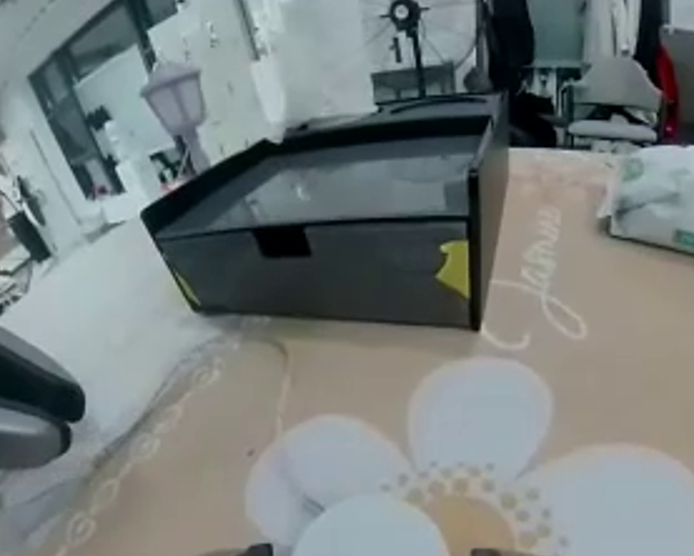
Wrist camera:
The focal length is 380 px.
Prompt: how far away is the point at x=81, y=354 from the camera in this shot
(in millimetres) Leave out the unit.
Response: 269

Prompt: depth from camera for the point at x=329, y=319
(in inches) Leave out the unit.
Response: 8.9

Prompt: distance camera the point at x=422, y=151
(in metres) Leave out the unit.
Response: 0.270

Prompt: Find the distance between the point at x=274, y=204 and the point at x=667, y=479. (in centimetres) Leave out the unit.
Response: 25.2

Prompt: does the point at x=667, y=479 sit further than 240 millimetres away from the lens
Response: No

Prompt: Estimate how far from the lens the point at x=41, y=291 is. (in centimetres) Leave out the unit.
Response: 44.0

